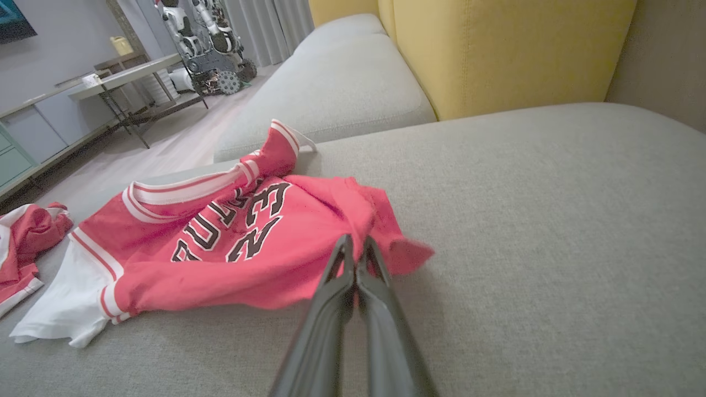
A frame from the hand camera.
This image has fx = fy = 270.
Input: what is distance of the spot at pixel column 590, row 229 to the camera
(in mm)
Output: 223 mm
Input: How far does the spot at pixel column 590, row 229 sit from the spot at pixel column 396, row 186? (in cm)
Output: 18.1 cm
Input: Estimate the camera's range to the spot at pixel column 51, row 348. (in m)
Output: 0.253 m
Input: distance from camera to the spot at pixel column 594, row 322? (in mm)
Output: 175 mm
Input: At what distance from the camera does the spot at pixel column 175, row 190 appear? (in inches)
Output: 11.6 in
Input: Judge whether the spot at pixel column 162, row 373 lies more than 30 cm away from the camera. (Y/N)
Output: N
